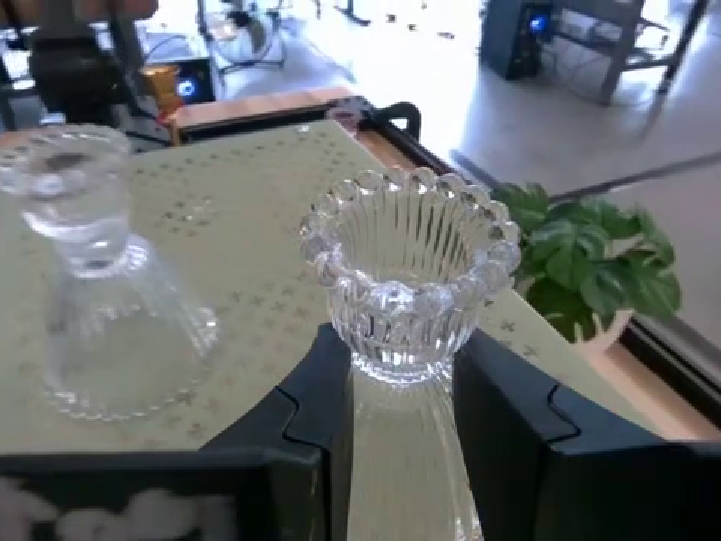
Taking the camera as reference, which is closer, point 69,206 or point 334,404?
point 334,404

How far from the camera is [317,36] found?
3.920 m

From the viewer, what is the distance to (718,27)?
393.9 centimetres

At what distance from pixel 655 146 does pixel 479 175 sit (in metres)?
1.088

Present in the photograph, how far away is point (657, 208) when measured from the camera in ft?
7.051

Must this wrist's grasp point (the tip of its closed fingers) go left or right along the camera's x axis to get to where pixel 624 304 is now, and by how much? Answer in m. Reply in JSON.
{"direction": "right", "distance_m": 0.157}

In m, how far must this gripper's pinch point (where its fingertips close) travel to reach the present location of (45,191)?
0.113

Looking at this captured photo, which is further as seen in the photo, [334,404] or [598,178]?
[598,178]

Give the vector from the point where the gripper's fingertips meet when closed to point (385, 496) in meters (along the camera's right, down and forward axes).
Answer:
(-0.004, 0.049, 0.037)

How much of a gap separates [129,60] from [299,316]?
61.88 inches

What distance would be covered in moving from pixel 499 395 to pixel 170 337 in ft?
0.479

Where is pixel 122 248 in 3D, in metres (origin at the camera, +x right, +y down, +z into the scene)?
(-0.083, -0.008, 0.170)

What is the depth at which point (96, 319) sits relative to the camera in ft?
0.573

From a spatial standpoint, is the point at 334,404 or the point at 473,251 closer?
the point at 334,404

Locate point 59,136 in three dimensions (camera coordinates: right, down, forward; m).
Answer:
(-0.095, -0.043, 0.154)

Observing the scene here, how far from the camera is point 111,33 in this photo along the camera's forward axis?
143.3 centimetres

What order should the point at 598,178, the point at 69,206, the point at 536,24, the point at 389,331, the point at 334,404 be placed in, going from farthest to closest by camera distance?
the point at 536,24
the point at 598,178
the point at 69,206
the point at 389,331
the point at 334,404

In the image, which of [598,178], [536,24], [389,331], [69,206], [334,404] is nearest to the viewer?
[334,404]

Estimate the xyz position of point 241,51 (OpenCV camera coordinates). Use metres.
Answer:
(-0.782, -1.432, 3.196)

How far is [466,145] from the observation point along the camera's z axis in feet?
8.352

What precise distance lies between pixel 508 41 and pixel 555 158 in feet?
4.044

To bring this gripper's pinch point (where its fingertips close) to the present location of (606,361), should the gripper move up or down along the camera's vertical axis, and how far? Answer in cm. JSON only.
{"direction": "down", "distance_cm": 5.7}

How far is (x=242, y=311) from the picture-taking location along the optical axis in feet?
0.730

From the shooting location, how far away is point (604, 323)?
31.6cm

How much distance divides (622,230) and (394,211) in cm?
28.1

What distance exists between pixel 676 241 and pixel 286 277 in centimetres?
218.1

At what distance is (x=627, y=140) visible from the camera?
2.645 meters
